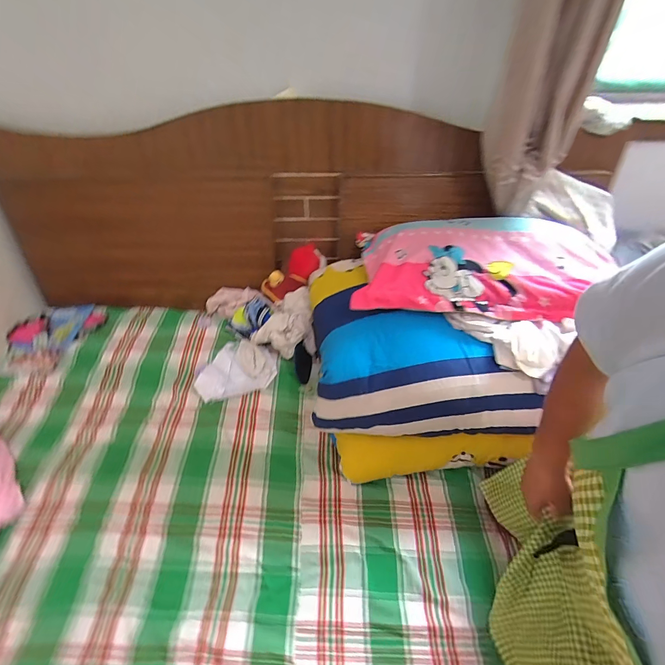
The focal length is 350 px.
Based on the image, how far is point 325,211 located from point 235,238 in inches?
11.15

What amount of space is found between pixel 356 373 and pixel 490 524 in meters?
0.472

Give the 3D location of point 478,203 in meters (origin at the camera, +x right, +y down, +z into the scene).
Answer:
(0.419, -0.372, 0.998)

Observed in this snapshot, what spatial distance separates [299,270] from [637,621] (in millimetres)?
979

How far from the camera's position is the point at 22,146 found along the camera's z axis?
97.0 centimetres

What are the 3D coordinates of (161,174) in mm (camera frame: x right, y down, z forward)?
(-461, -426, 931)

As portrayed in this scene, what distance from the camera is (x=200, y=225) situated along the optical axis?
3.282 ft

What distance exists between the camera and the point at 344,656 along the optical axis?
619 millimetres

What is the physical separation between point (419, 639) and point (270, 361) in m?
0.698

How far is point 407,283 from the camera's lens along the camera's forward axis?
74.0cm

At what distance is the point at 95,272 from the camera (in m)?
1.049

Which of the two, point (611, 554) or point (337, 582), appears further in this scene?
point (337, 582)

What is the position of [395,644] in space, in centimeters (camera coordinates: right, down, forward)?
(11.5, 56.4, 63.2)

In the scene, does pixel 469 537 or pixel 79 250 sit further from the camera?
pixel 79 250

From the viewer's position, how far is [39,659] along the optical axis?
613 mm

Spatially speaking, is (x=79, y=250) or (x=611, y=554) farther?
(x=79, y=250)

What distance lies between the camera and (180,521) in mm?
745

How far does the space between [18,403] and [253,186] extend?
34.00 inches

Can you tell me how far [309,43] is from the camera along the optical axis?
2.143 feet

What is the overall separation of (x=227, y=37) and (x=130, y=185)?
1.445ft

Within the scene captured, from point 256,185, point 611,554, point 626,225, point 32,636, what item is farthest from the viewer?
point 626,225

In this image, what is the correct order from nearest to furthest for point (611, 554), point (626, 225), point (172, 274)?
point (611, 554)
point (172, 274)
point (626, 225)

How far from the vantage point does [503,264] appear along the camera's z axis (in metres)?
0.764
